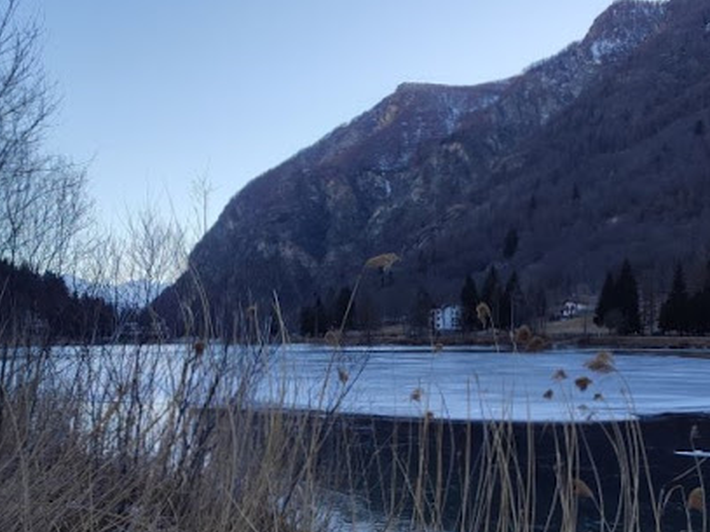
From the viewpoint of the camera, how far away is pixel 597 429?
48.2 ft

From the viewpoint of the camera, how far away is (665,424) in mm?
14867

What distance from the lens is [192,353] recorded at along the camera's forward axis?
4.81 meters

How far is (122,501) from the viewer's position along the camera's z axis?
4122 millimetres

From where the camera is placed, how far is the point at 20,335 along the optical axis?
7.34 metres

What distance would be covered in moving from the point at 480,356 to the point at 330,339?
134 ft

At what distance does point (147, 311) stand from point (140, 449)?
1.70 metres

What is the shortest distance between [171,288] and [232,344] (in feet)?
3.87

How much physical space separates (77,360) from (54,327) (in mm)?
1436

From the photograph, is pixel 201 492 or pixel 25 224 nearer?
pixel 201 492

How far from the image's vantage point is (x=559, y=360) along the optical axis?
3741 cm

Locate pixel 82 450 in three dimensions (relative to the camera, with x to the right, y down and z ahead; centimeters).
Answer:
(-141, 96, 424)

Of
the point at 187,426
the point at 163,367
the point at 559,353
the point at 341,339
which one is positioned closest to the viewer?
the point at 341,339

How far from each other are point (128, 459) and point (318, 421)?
1570mm

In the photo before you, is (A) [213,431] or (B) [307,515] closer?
(B) [307,515]

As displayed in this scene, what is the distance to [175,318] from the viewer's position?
6522mm

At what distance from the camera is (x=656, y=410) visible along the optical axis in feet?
54.5

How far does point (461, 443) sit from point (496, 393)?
23.4ft

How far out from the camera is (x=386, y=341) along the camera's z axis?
6865 centimetres

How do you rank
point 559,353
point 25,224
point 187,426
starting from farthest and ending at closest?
point 559,353 > point 25,224 > point 187,426

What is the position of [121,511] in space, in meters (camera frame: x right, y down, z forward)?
(-1.14, 1.21, 3.98)

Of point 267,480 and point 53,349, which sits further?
point 53,349

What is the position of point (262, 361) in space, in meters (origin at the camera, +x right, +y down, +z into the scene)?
(-0.50, 0.52, 4.42)
